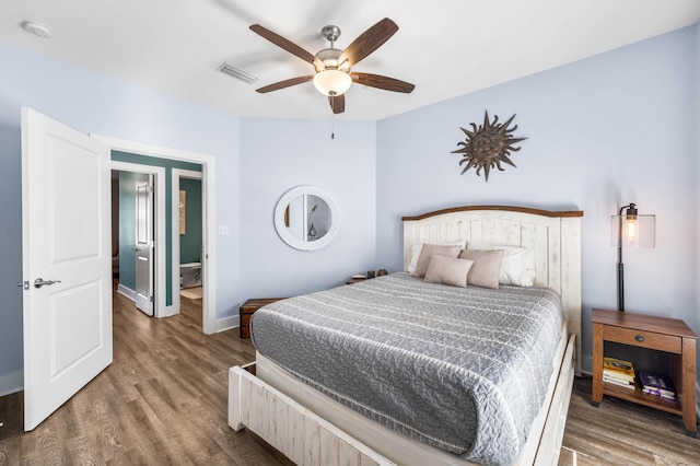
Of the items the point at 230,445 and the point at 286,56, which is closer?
the point at 230,445

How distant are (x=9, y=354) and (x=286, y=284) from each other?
245cm

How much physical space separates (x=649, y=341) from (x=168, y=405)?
3.23 m

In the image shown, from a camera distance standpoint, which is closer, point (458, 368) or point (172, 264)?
point (458, 368)

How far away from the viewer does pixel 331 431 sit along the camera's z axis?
141 cm

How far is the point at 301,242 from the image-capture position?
4.07 m

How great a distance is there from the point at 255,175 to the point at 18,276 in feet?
7.53

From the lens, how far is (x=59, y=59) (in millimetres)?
2564

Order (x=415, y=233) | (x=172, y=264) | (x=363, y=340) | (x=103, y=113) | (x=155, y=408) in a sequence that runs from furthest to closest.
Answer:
(x=172, y=264)
(x=415, y=233)
(x=103, y=113)
(x=155, y=408)
(x=363, y=340)

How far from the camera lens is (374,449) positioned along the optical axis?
1404mm

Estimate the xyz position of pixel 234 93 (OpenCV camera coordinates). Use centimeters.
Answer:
(-119, -143, 323)

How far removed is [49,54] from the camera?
2490 millimetres

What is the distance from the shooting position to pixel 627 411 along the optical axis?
6.95ft

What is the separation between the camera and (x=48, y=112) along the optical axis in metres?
2.51

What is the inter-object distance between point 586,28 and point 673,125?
0.96 meters

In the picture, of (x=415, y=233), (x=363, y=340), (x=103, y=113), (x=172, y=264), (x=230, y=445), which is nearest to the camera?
(x=363, y=340)

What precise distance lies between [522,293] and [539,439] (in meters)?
1.18

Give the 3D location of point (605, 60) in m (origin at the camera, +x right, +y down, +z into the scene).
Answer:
(2.09, -1.41, 2.57)

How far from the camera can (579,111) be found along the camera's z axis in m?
2.70

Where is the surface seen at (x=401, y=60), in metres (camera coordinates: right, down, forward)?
(0.43, -1.43, 2.60)

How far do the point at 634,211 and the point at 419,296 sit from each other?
5.55 ft

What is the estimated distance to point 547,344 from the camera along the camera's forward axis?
5.50 feet

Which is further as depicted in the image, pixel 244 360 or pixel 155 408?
pixel 244 360
